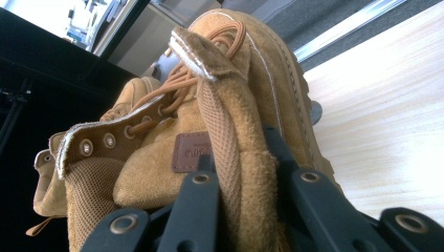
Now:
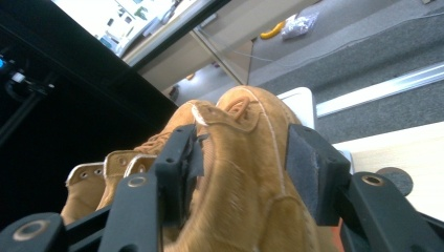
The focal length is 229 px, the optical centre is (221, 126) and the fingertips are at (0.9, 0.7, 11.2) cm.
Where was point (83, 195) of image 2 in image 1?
[49, 173]
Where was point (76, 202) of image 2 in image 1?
[46, 179]
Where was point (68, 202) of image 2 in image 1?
[40, 180]
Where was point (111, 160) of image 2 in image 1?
[54, 141]
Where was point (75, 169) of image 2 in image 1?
[38, 155]
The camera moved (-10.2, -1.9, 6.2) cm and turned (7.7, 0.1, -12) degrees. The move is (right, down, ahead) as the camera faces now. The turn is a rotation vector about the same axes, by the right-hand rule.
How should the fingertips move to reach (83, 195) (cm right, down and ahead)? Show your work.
Match in image 1: (49, 173)
Lens distortion: small
Without the rotation = (49, 173) rotated by (-7.7, -0.1, 12) degrees = (34, 167)
Parallax in x = 34 − 83 = -49 px
Pixels from centre = 34 − 221 = -187 px
Depth = (focal length × move right − pixels from centre × move ahead) / parallax = (229 × (-10.2) − (-187) × 6.2) / (-49) = (-2335.8 − (-1159.4)) / (-49) = -1176.4 / (-49) = 24.0 cm
Right of the camera ≈ -14.7 cm
Down from the camera ≈ 7.4 cm
From the fingertips = (right, down, depth) − fingertips = (-14.7, 7.4, 24.0) − (0.9, 0.7, 11.2) = (-15.6, 6.7, 12.8) cm
Would the fingertips close on that exact spot? no
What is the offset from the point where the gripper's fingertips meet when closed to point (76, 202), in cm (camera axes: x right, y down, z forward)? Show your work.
Match in image 1: (46, 179)
Lens distortion: small
Without the rotation = (46, 179) rotated by (-7.7, -0.1, 12) degrees = (29, 173)
Parallax in x = 29 − 76 = -47 px
Pixels from centre = 29 − 221 = -192 px
Depth = (focal length × move right − pixels from centre × move ahead) / parallax = (229 × (-10.2) − (-192) × 6.2) / (-47) = (-2335.8 − (-1190.4)) / (-47) = -1145.4 / (-47) = 24.4 cm
Right of the camera ≈ -15.6 cm
Down from the camera ≈ 8.2 cm
From the fingertips = (right, down, depth) − fingertips = (-15.6, 8.2, 24.4) − (0.9, 0.7, 11.2) = (-16.5, 7.5, 13.2) cm
Would the fingertips close on that exact spot? no
